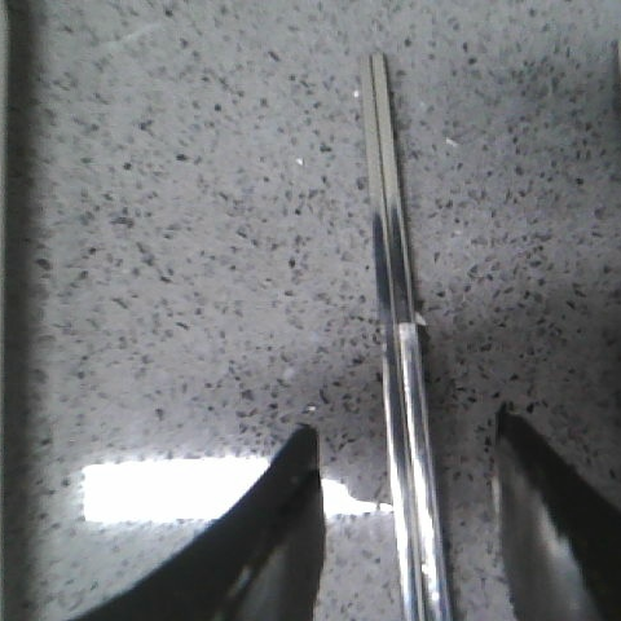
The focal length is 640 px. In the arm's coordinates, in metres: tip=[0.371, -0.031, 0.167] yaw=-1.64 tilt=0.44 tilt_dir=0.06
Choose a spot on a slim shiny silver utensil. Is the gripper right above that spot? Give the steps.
Slim shiny silver utensil: at (424, 595)
Going straight down, the gripper lands at: (424, 429)
Gap right in the picture ≈ -0.001 m
Gap up in the picture ≈ -0.043 m
Picture right, in the arm's axes = (cos(yaw), sin(yaw)) = (cos(-1.64), sin(-1.64)) = (-0.069, -0.998)
Picture up, in the arm's axes = (-sin(yaw), cos(yaw)) = (0.998, -0.069)
Move = gap right × picture right + gap up × picture up = -0.001 × (-0.069, -0.998) + (-0.043) × (0.998, -0.069) = (-0.043, 0.004) m
New position = tip + move = (0.371, -0.031) + (-0.043, 0.004) = (0.328, -0.027) m
Length of the move = √((-0.043)² + 0.004²) = 0.043 m
Lined up (within 0.02 m)? 0.043 ≥ 0.02, so no
